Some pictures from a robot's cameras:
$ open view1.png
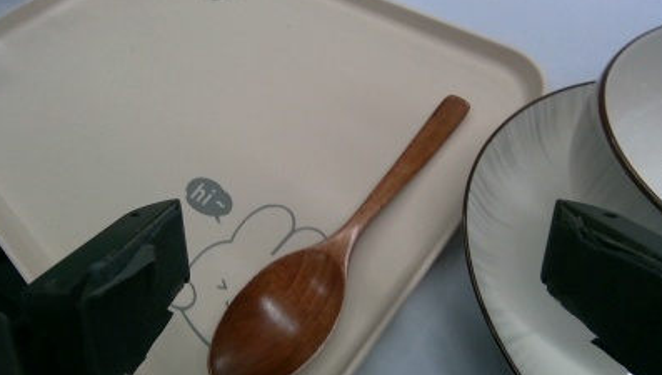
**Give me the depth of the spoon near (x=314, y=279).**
roughly 15.5 cm

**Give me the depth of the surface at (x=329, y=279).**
roughly 15.6 cm

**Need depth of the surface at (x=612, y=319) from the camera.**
roughly 7.0 cm

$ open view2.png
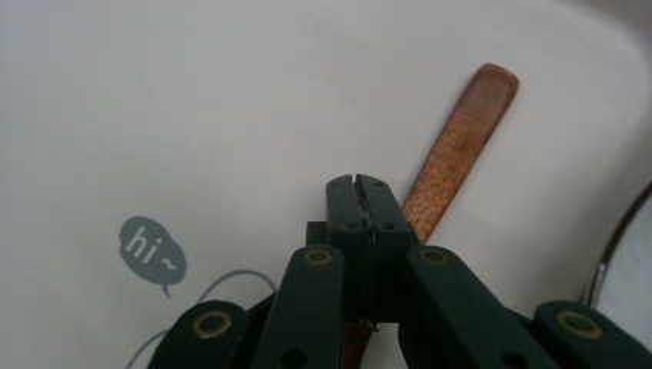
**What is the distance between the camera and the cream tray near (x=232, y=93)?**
roughly 13.7 cm

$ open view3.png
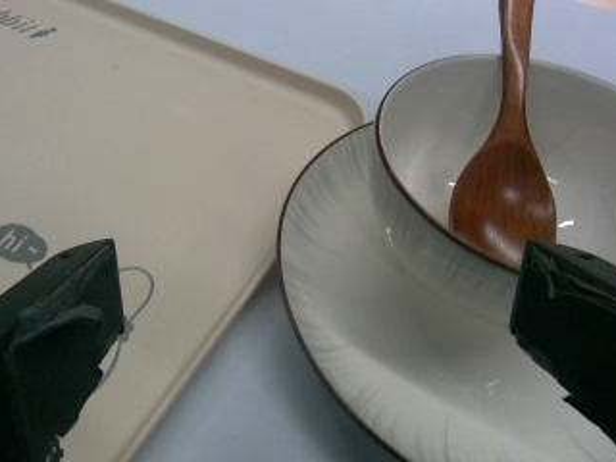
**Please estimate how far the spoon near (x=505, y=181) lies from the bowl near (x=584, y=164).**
roughly 4.6 cm

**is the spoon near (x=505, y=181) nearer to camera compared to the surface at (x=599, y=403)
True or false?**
false

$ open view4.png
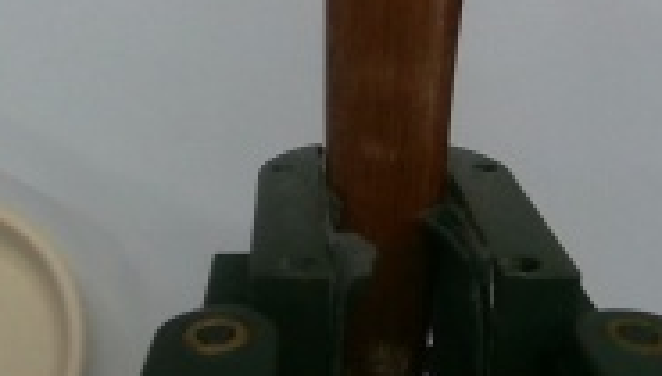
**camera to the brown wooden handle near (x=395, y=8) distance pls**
roughly 7.9 cm

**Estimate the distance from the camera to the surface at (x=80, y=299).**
roughly 17.0 cm

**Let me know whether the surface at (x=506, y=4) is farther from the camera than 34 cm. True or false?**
false

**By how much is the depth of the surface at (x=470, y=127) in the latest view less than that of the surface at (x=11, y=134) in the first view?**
4.0 cm

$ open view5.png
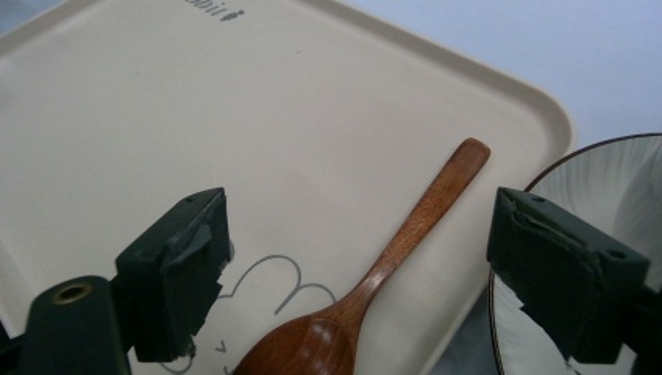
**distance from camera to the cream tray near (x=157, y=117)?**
roughly 22.3 cm

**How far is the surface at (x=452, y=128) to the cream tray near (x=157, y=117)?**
roughly 18.7 cm

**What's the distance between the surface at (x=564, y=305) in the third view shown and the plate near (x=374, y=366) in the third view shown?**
roughly 9.9 cm

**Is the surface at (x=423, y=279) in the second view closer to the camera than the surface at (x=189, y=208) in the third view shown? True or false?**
true

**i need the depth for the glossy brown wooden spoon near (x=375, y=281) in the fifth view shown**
roughly 15.0 cm

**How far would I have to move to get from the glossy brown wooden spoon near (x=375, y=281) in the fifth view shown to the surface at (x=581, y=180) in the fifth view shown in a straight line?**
roughly 10.2 cm

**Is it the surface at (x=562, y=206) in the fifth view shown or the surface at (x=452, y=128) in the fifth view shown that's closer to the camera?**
the surface at (x=562, y=206) in the fifth view shown

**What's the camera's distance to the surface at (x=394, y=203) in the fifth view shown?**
roughly 17.5 cm

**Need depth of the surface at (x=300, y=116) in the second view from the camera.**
roughly 13.1 cm

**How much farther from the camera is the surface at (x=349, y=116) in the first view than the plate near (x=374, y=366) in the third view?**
4.9 cm

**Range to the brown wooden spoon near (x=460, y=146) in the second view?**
roughly 11.7 cm

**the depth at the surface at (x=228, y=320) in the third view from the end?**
roughly 17.4 cm

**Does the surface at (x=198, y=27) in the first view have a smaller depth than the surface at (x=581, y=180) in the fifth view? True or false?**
false

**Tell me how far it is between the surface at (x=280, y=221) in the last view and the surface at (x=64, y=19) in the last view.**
roughly 27.8 cm

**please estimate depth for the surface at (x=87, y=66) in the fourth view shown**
roughly 19.9 cm

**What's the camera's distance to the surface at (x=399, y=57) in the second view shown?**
roughly 13.2 cm

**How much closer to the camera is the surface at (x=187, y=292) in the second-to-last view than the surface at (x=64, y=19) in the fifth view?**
10.4 cm

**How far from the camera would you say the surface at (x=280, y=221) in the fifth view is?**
roughly 17.7 cm

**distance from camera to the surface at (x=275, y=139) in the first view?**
roughly 21.4 cm

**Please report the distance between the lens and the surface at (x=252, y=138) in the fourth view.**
roughly 19.6 cm

